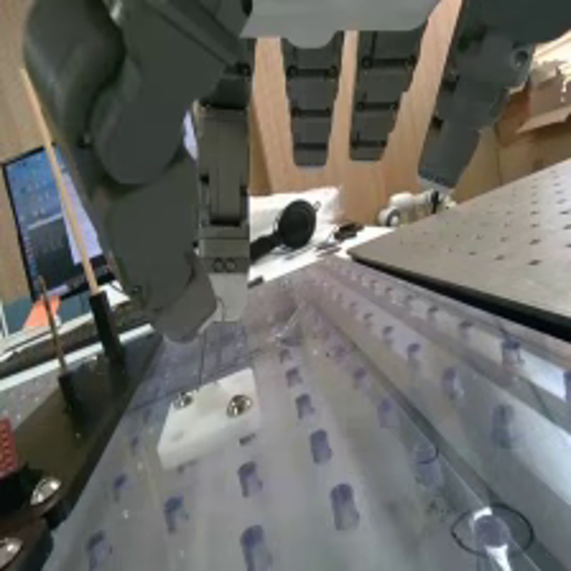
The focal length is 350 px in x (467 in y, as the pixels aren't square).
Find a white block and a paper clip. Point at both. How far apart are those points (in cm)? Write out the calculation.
White block: at (205, 426), depth ≈ 13.4 cm
Paper clip: at (202, 355), depth ≈ 23.2 cm
Difference in the image plane ≈ 2.6 cm
Depth difference = 23.2 − 13.4 = 9.8 cm
Straight-line distance = √(difference in the image plane² + depth difference²) = √(2.6² + 9.8²) = 10.1 cm
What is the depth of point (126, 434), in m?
0.167
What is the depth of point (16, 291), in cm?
249.1
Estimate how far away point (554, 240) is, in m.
0.204
